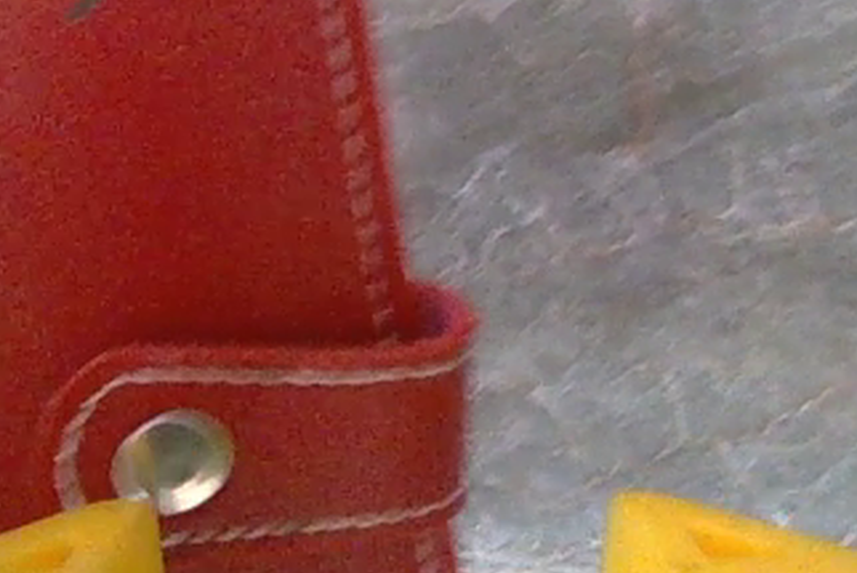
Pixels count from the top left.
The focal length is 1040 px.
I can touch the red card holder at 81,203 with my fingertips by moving 26 millimetres left, 28 millimetres up and 12 millimetres forward.
